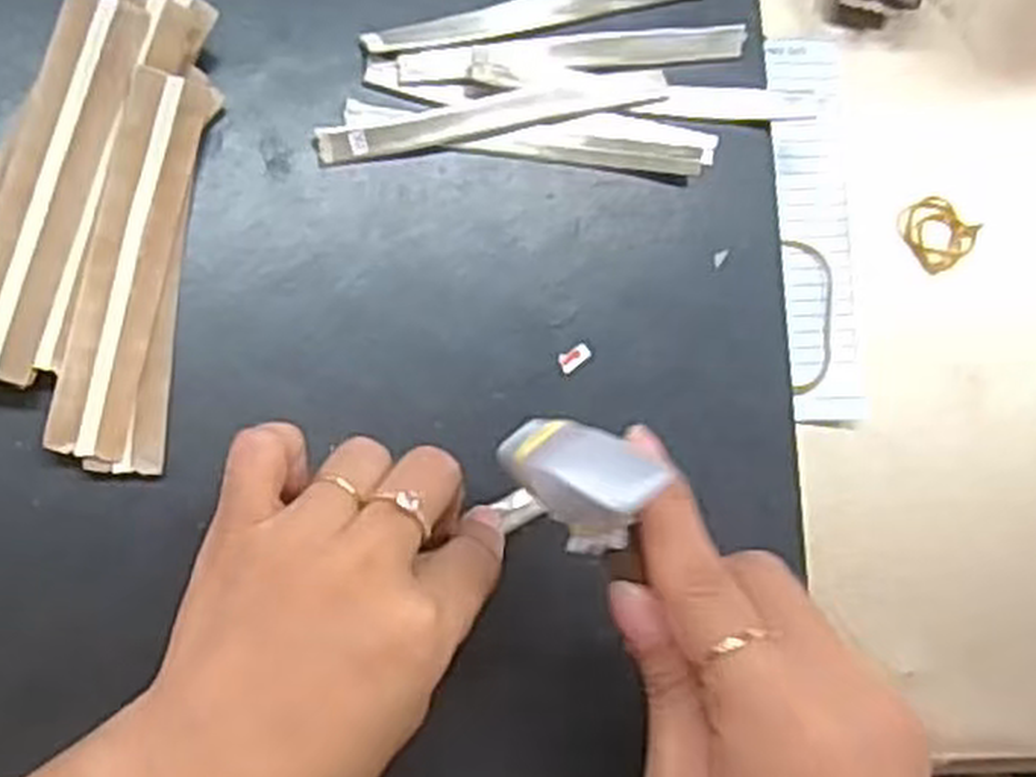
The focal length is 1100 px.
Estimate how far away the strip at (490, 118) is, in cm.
36.9
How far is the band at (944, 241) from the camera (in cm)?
41.4
